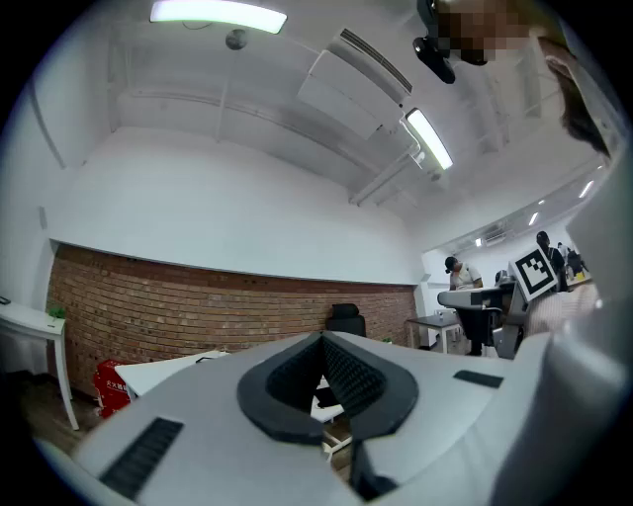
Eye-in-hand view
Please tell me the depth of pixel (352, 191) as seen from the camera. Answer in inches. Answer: About 98.5 inches
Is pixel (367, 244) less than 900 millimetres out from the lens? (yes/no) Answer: No
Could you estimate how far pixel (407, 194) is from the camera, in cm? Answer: About 269.3 centimetres
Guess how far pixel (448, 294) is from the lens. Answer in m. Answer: About 0.206 metres
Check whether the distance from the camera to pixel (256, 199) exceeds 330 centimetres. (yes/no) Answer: No
